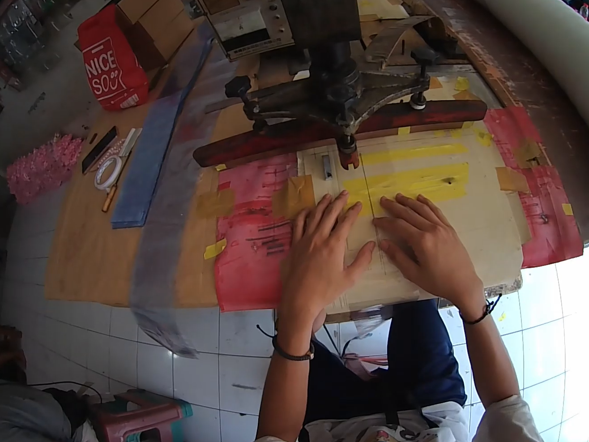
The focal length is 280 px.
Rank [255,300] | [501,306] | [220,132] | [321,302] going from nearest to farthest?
[321,302], [255,300], [220,132], [501,306]

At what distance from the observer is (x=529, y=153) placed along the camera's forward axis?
1.093 ft

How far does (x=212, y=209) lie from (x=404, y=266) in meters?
0.31

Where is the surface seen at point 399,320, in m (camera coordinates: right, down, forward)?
(0.225, 0.213, 0.537)

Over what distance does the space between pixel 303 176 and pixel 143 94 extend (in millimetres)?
608

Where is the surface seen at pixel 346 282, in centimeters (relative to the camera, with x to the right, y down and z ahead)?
(6.2, 7.4, 32.3)

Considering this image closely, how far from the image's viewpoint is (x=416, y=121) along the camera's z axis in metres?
0.37

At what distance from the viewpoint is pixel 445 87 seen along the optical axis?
43.5 cm

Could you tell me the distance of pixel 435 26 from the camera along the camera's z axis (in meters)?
0.43

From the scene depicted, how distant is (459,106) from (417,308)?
0.38 metres

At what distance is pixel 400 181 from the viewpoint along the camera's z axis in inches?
15.08

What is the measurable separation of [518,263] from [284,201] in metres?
0.37

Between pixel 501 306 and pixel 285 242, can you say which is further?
pixel 501 306

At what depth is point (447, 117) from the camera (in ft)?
1.18

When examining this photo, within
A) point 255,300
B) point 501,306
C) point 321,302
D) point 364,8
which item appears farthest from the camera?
point 501,306

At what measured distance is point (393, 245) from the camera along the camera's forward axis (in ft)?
1.09

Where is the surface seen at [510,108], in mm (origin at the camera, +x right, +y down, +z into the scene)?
(413, -223, 376)

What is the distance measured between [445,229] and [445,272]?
5.6 cm

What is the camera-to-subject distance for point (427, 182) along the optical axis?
371mm

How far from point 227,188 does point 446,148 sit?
369 mm

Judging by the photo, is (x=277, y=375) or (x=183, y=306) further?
(x=183, y=306)

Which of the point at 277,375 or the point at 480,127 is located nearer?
the point at 277,375

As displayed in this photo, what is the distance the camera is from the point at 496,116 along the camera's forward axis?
383 millimetres
